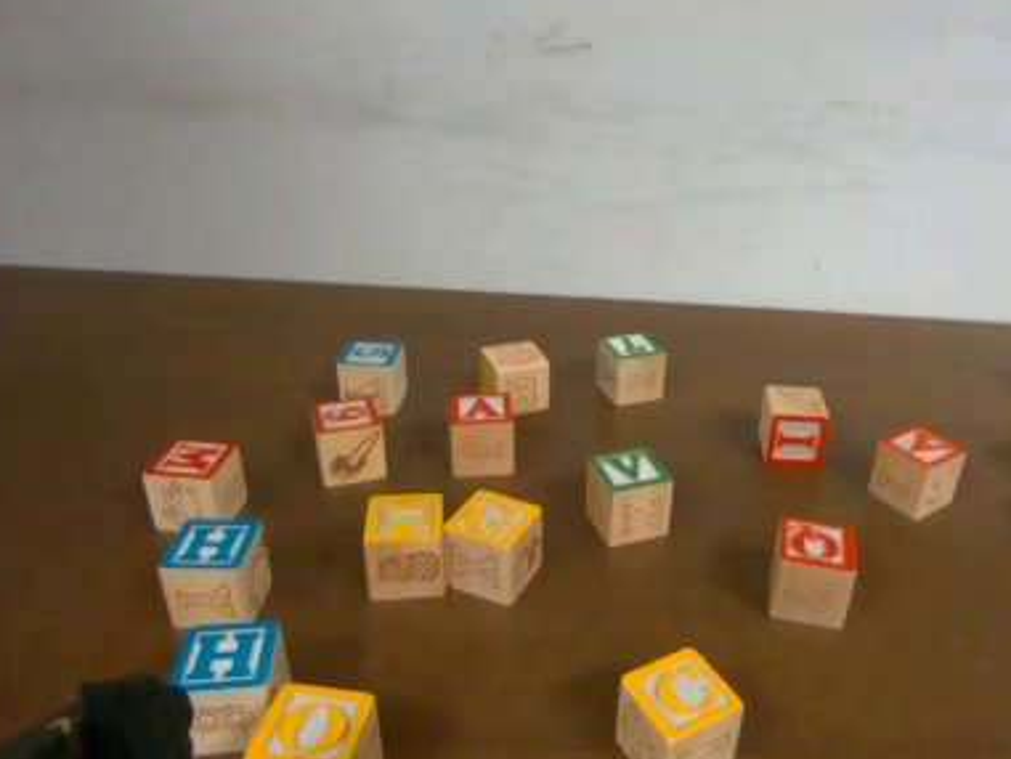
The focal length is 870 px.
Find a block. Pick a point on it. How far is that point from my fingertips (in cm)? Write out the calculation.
Where the fingertips would meet: pixel (606, 716), depth ≈ 9.5 cm
Block: pixel (680, 704), depth ≈ 27.7 cm
Ahead = object depth - fingertip depth = 27.7 - 9.5 = 18.2 cm
Right of the fingertips ≈ 2.2 cm
Down from the fingertips ≈ 6.1 cm
Total distance = sqrt(ahead^2 + right^2 + down^2) = sqrt(18.2^2 + 2.2^2 + 6.1^2) = 19.3 cm
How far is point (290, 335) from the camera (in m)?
0.556
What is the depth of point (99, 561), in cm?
36.2
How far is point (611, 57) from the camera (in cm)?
54.8
